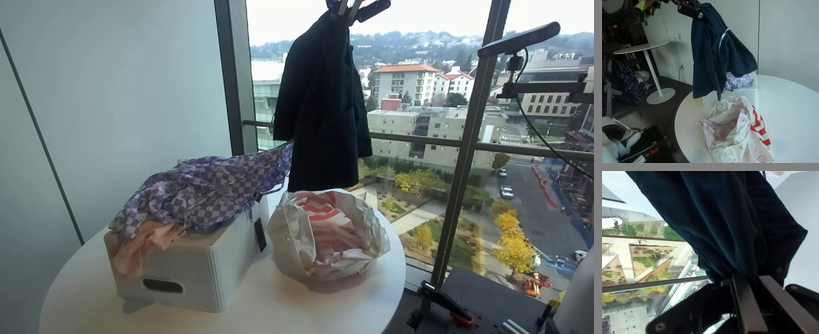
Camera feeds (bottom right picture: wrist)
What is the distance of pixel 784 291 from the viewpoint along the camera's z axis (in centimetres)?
10.8

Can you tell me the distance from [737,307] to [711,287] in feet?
0.091

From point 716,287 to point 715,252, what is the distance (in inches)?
1.80

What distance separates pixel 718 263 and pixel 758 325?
0.085 m

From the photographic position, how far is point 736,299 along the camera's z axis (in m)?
0.099

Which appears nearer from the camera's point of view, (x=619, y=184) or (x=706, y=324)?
(x=706, y=324)

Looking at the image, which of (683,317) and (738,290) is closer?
(683,317)

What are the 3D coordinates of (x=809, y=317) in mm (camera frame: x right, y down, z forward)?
(48, 32, 81)

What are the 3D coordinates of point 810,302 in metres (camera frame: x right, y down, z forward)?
(0.065, 0.033, 0.108)

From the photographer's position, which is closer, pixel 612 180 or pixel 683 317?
pixel 683 317

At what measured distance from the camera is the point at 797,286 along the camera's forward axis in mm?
121

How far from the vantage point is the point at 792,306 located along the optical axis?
0.092m

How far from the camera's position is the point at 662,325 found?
0.082 meters

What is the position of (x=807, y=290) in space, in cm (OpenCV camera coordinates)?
(7.0, 2.7, 11.8)

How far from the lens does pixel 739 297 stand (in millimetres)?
99

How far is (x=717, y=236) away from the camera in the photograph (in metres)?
0.144

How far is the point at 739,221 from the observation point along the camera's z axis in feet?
0.441

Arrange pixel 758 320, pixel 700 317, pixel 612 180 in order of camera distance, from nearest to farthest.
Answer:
pixel 758 320, pixel 700 317, pixel 612 180

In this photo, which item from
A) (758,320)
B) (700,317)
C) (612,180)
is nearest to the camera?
(758,320)

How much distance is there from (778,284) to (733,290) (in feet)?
0.105

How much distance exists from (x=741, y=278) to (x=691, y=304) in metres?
0.048

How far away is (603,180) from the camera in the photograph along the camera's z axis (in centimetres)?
59.9

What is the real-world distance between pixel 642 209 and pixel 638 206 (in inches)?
0.89
